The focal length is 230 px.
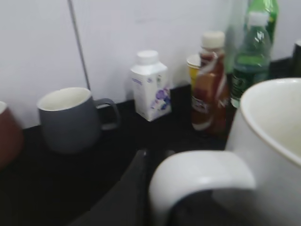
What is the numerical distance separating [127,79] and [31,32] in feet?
0.664

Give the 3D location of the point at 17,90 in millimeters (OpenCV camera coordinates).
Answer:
(-239, -26, 420)

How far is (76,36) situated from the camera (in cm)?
43.6

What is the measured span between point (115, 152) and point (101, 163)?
2.6 centimetres

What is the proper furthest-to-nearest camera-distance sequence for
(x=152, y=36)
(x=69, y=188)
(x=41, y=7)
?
1. (x=152, y=36)
2. (x=41, y=7)
3. (x=69, y=188)

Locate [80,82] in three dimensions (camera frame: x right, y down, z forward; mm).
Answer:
(-143, -46, 470)

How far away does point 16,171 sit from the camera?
0.316 meters

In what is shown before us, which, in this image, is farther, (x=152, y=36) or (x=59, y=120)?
(x=152, y=36)

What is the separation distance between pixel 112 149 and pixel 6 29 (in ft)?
0.862

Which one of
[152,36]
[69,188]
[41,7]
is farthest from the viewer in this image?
[152,36]

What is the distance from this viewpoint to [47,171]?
1.016ft

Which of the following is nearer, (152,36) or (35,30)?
(35,30)

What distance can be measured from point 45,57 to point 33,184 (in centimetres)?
23.2

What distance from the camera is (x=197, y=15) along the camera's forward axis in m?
0.555

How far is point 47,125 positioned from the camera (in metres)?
0.328

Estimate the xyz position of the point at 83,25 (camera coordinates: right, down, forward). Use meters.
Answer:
(-0.126, -0.149, 0.436)

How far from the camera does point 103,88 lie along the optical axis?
497 mm

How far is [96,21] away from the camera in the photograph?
0.445m

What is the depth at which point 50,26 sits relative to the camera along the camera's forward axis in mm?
409

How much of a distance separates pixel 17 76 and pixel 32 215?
10.10 inches

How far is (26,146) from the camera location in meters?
0.365

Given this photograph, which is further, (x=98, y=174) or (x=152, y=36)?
(x=152, y=36)
